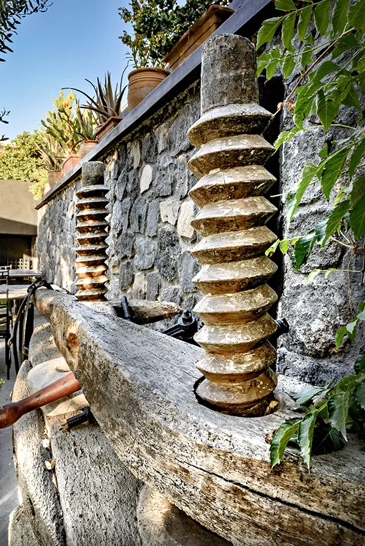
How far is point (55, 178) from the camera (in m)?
6.402
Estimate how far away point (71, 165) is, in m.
5.176
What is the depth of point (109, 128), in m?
3.473
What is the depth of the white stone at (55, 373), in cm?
121.9
